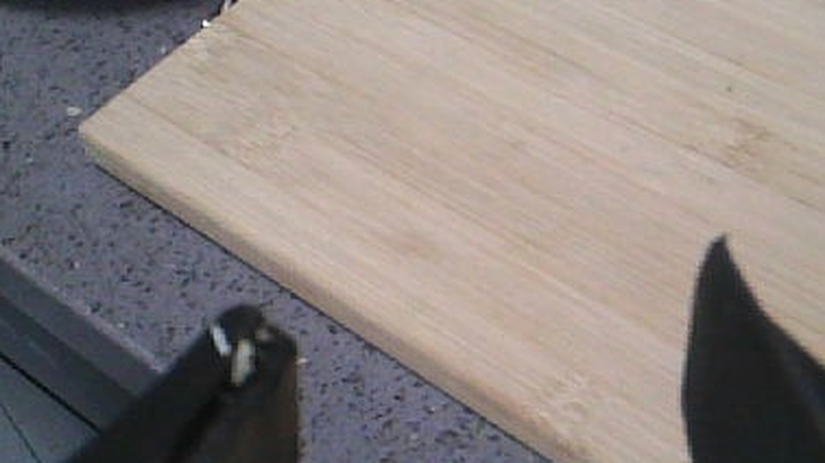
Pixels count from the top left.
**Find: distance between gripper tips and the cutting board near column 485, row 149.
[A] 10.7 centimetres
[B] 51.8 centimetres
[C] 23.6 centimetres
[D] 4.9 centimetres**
C

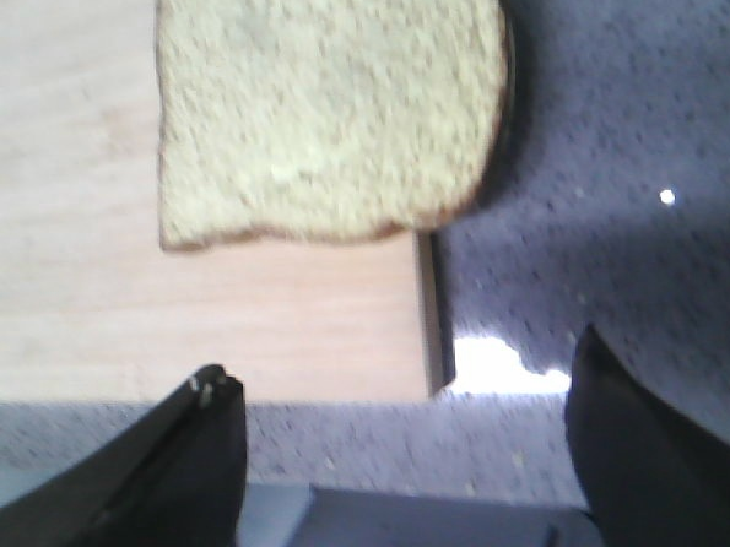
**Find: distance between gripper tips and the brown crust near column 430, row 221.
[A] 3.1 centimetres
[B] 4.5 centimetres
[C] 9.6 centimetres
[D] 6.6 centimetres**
C

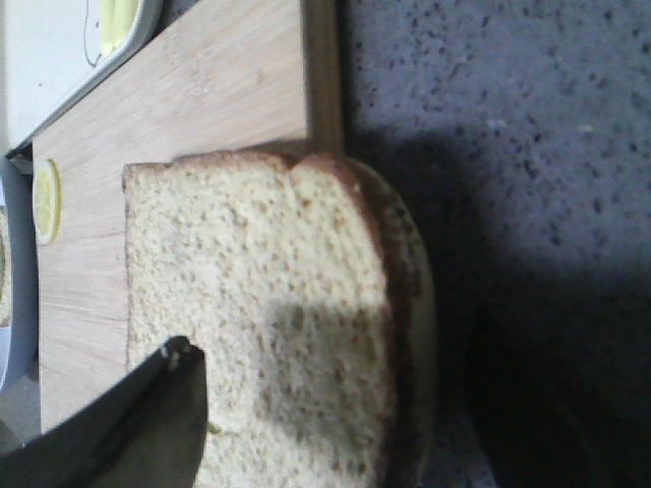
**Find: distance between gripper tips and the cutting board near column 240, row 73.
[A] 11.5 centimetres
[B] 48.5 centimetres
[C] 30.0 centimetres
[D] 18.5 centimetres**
A

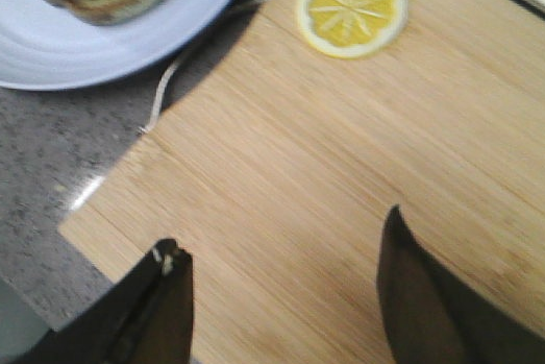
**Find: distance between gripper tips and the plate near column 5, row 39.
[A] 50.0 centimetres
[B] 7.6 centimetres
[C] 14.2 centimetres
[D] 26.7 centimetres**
D

